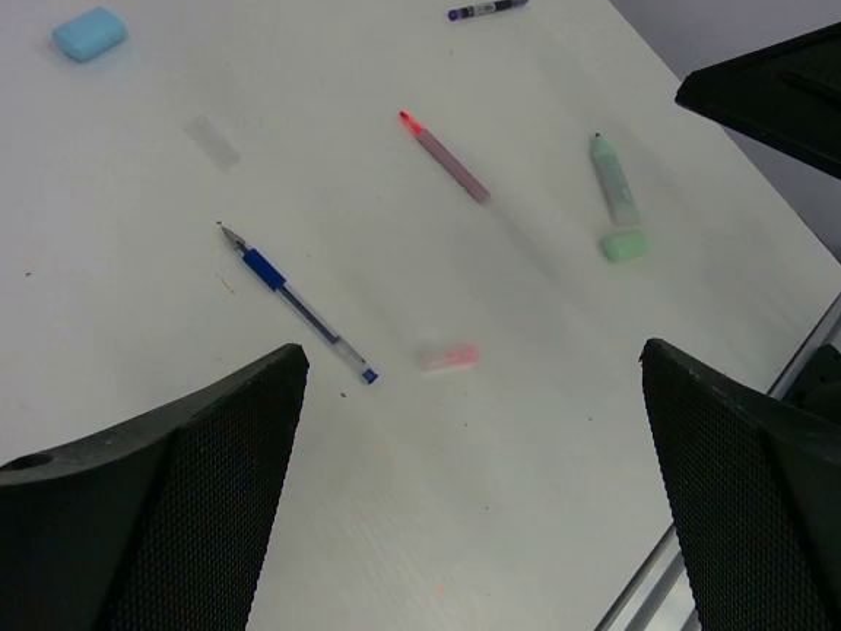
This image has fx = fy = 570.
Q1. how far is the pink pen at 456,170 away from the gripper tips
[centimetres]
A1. 33.3 centimetres

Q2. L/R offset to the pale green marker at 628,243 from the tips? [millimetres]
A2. right: 135 millimetres

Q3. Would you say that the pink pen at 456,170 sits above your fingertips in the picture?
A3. yes

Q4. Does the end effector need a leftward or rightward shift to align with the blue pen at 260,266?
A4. left

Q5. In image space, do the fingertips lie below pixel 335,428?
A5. no

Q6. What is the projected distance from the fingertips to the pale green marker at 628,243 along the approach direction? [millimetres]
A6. 262 millimetres

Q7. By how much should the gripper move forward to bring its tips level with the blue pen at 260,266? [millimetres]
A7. 156 millimetres

